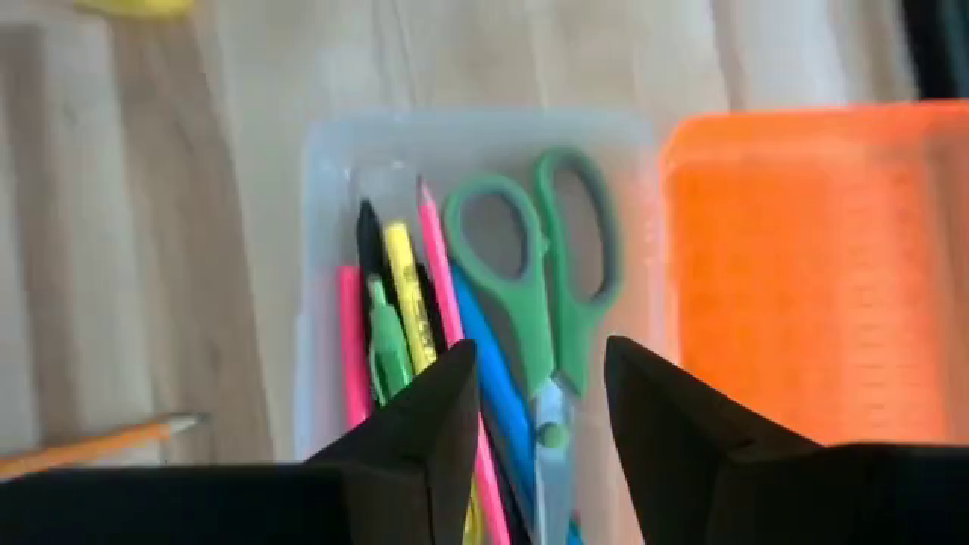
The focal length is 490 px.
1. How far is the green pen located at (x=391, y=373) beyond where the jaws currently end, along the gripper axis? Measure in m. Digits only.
0.064
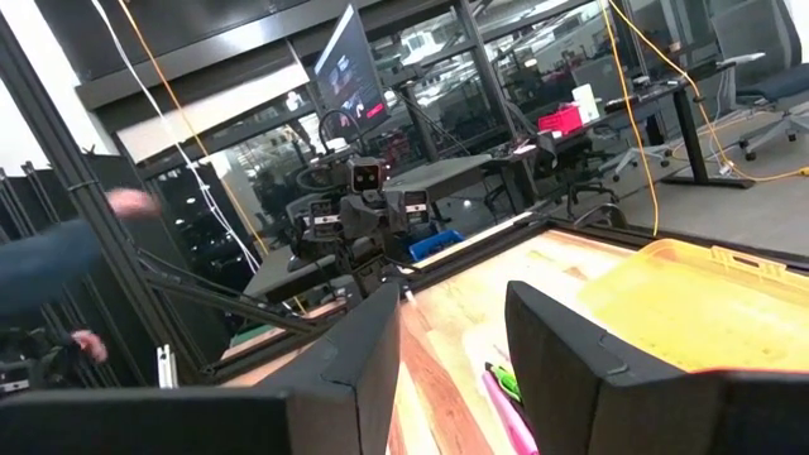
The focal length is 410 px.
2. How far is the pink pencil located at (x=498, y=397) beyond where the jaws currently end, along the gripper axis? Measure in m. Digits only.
0.217
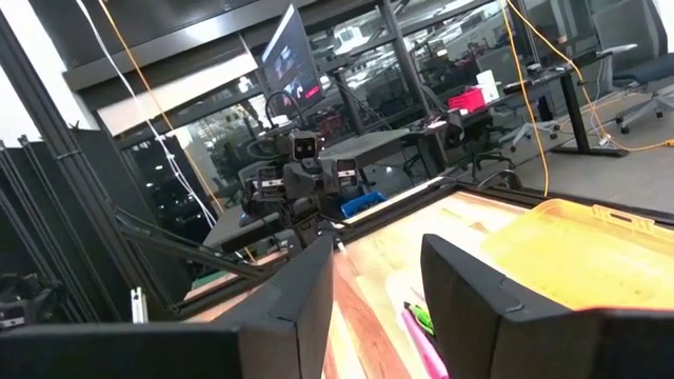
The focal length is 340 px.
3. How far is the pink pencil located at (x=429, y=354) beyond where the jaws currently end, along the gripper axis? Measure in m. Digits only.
0.176
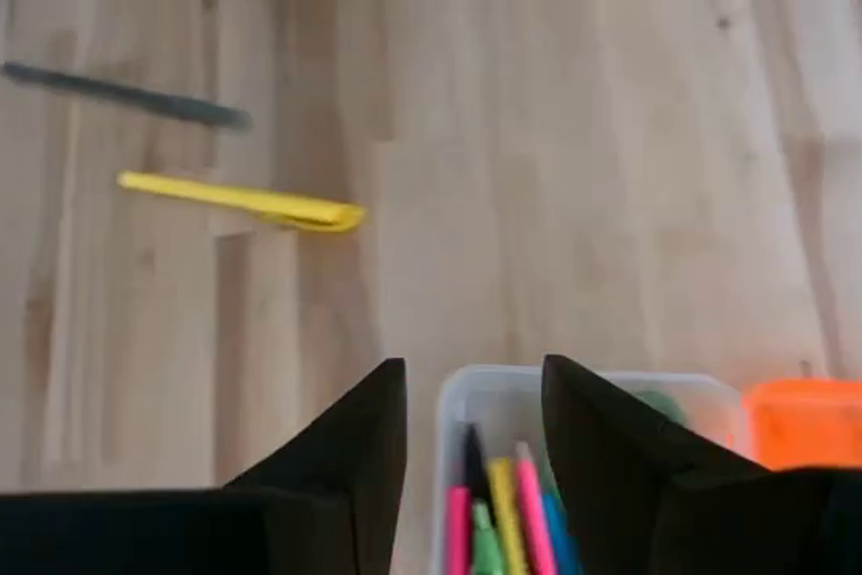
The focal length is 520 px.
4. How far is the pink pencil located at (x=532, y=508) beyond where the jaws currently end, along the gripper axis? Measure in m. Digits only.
0.081
